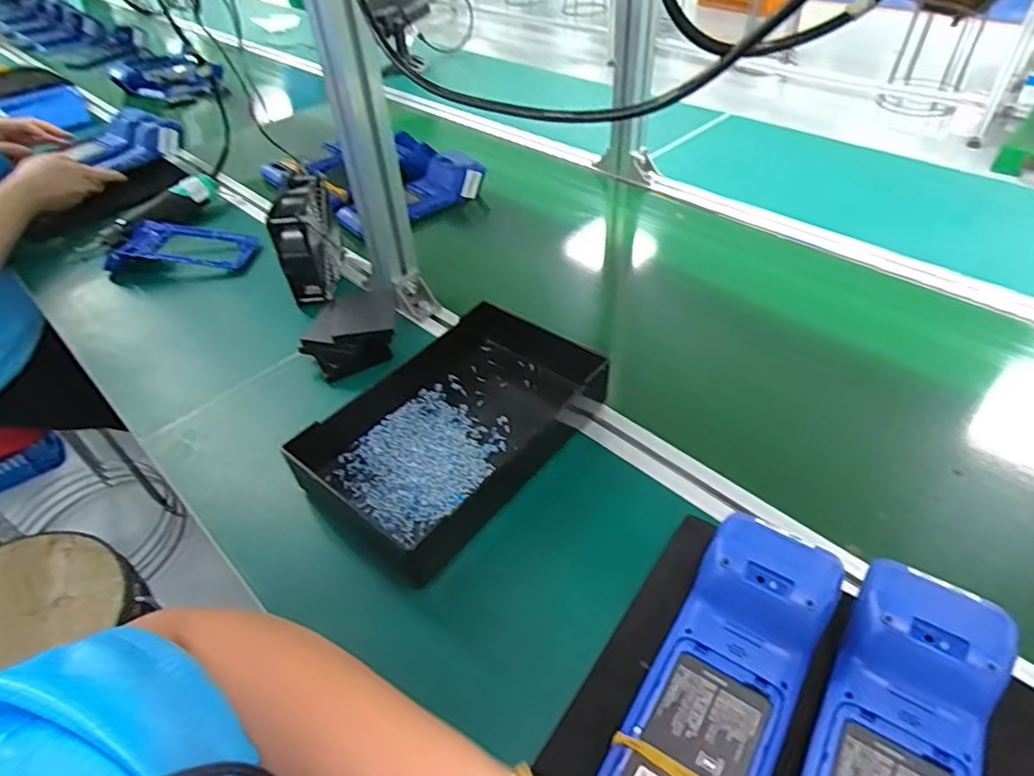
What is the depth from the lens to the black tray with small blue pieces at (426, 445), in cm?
56.4
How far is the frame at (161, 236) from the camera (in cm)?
82.7
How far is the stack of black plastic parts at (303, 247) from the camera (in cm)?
73.2
